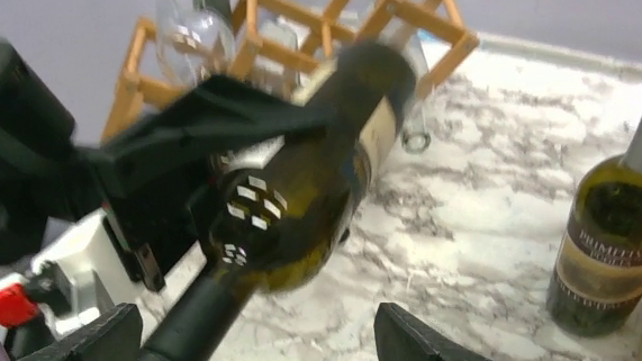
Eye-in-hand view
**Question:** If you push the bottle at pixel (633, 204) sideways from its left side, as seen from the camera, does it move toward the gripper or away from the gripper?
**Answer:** away from the gripper

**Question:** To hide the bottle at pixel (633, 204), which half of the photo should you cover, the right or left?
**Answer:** right

